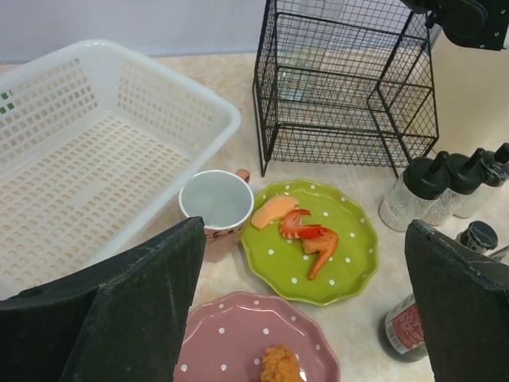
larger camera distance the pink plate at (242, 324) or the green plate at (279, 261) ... the green plate
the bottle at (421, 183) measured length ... 5.6 inches
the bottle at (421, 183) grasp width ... 2.3 inches
